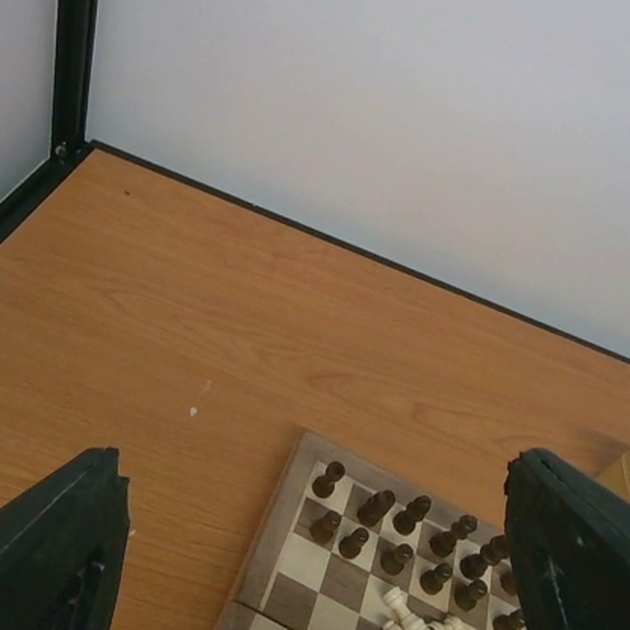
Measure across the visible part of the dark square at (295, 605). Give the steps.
Real span ~ 2.9 cm
Opposite edges: (270, 596), (311, 611)
Span in pixels = sqrt((311 - 270)**2 + (611 - 596)**2) = 44 px
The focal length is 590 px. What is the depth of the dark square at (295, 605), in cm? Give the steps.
Depth = focal length * real span / span in pixels = 590 * 2.9 / 44 = 38.9 cm
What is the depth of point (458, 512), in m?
0.479
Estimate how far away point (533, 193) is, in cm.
65.5
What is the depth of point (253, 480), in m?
0.463
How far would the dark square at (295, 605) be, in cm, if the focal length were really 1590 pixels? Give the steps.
Depth = focal length * real span / span in pixels = 1590 * 2.9 / 44 = 104.8 cm
